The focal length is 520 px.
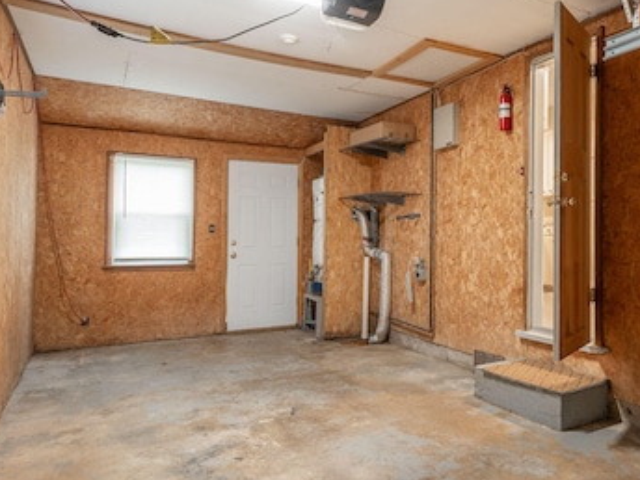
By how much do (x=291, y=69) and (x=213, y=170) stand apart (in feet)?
7.42

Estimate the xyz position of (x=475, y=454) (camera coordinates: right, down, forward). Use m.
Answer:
(0.83, 1.12, 2.65)

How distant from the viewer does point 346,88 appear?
5006 millimetres

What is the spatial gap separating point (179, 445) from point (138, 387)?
1363 millimetres

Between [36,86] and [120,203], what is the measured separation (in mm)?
1460

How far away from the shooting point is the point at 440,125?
4.73 m

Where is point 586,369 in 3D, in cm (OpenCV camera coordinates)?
(176, 85, 319)

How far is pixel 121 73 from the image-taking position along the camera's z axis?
490 cm

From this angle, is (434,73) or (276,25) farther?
(434,73)

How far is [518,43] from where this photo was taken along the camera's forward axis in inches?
145

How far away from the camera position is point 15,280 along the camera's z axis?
165 inches

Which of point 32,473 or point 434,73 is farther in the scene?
point 434,73

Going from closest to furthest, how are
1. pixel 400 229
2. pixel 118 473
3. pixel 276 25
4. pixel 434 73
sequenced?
pixel 118 473 < pixel 276 25 < pixel 434 73 < pixel 400 229

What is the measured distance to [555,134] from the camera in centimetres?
263

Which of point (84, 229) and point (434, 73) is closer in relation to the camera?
point (434, 73)

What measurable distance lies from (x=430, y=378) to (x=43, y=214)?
14.2 feet

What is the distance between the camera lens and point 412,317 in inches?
206

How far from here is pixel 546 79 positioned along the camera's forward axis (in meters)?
3.79

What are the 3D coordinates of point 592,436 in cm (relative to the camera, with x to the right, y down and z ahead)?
(157, 112, 278)

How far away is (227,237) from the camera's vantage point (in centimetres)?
652

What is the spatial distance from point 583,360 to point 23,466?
10.5 ft

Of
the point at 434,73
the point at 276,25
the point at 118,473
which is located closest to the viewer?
the point at 118,473

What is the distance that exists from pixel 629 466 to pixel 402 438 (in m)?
1.19
